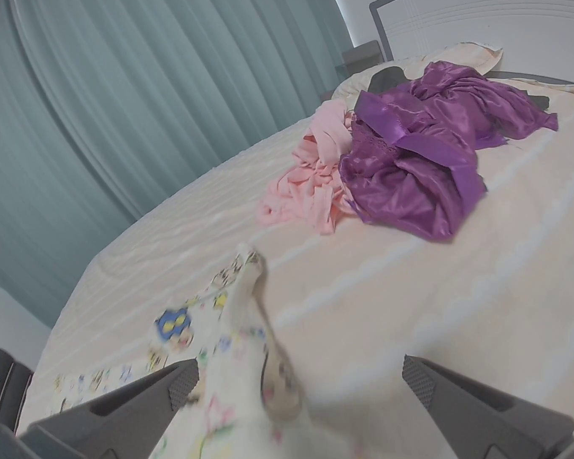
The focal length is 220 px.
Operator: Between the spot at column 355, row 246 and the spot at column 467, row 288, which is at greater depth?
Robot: The spot at column 355, row 246, by depth.
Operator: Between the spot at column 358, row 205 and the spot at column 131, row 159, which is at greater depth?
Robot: The spot at column 131, row 159, by depth.
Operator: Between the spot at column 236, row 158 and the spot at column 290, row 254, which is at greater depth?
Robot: The spot at column 236, row 158, by depth.
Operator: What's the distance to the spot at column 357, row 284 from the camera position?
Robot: 17.8 cm, roughly.
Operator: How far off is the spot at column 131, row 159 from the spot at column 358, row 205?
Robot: Straight line: 138.6 cm.
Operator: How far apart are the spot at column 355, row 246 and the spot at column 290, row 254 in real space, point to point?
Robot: Just about 7.6 cm.
